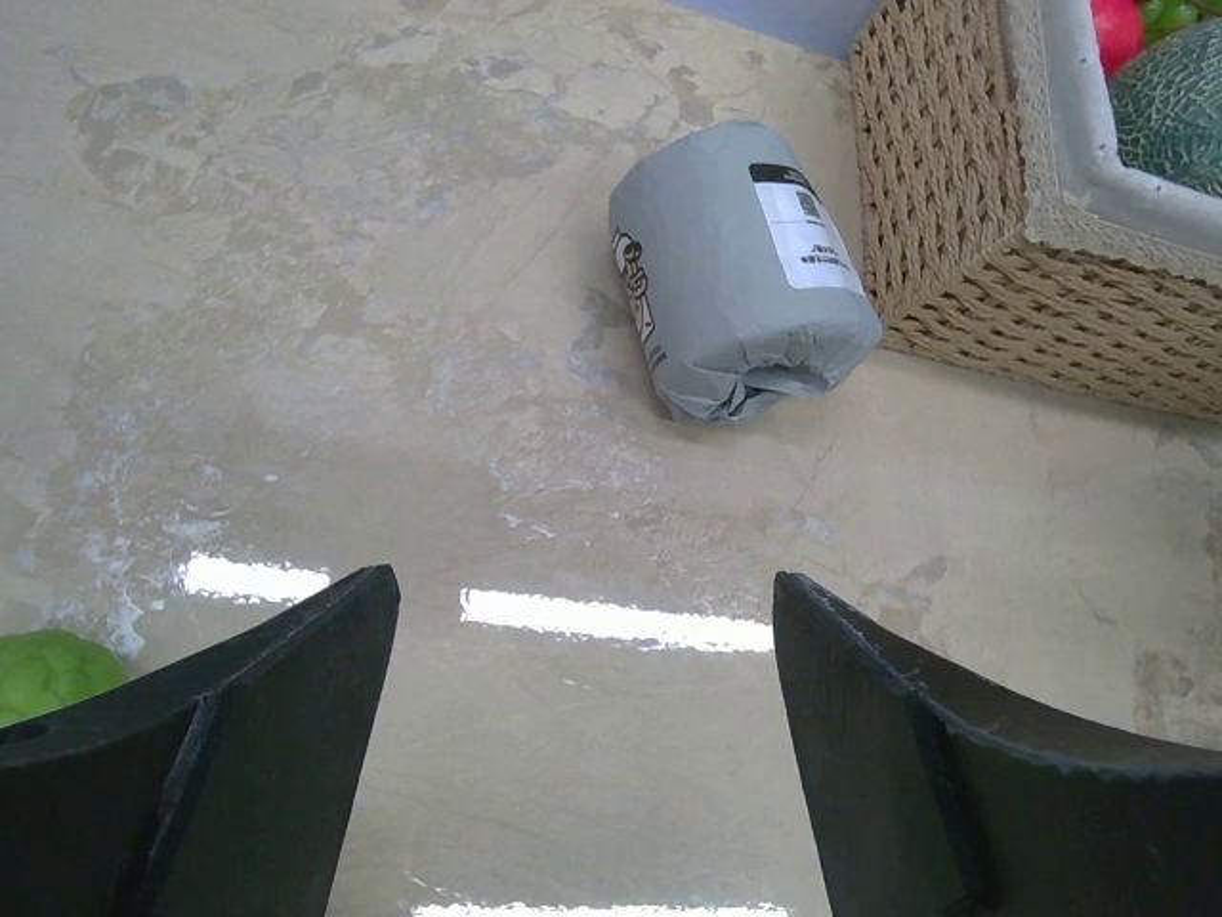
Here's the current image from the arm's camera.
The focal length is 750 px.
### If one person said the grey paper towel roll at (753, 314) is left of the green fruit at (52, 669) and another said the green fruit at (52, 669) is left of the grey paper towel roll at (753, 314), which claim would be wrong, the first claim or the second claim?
The first claim.

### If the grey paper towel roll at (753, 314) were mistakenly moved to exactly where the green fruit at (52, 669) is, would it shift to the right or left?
Left.

